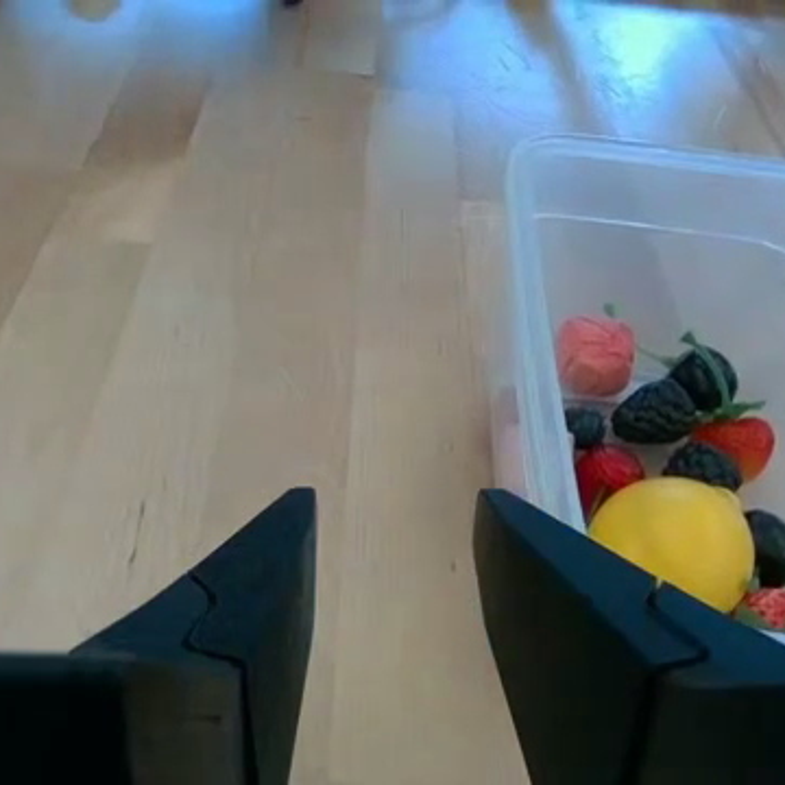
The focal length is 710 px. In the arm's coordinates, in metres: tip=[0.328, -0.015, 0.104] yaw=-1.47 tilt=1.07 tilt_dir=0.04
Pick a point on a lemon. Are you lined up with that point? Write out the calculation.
Lemon: at (683, 537)
Spot straight below the gripper: (315, 746)
Error right in the picture ≈ 0.111 m
Error up in the picture ≈ 0.052 m
Picture right, in the arm's axes = (cos(yaw), sin(yaw)) = (cos(-1.47), sin(-1.47)) = (0.101, -0.995)
Picture up, in the arm's axes = (-sin(yaw), cos(yaw)) = (0.995, 0.101)
Move = error right × picture right + error up × picture up = 0.111 × (0.101, -0.995) + 0.052 × (0.995, 0.101) = (0.063, -0.105) m
Target = tip + move = (0.328, -0.015) + (0.063, -0.105) = (0.391, -0.120) m
Length of the move = √(0.063² + (-0.105)²) = 0.122 m
Lined up (within 0.02 m)? 0.122 ≥ 0.02, so no
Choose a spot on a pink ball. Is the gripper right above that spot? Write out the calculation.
Pink ball: at (596, 352)
Spot straight below the gripper: (315, 746)
Error right in the picture ≈ 0.112 m
Error up in the picture ≈ 0.144 m
Picture right, in the arm's axes = (cos(yaw), sin(yaw)) = (cos(-1.47), sin(-1.47)) = (0.101, -0.995)
Picture up, in the arm's axes = (-sin(yaw), cos(yaw)) = (0.995, 0.101)
Move = error right × picture right + error up × picture up = 0.112 × (0.101, -0.995) + 0.144 × (0.995, 0.101) = (0.155, -0.097) m
Target = tip + move = (0.328, -0.015) + (0.155, -0.097) = (0.483, -0.112) m
Length of the move = √(0.155² + (-0.097)²) = 0.183 m
Lined up (within 0.02 m)? 0.183 ≥ 0.02, so no
